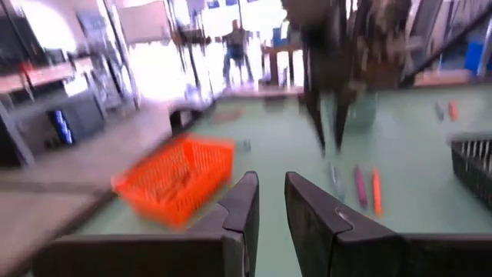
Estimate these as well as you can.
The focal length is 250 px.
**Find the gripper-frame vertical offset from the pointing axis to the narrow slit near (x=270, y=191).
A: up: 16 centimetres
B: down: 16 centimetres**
B

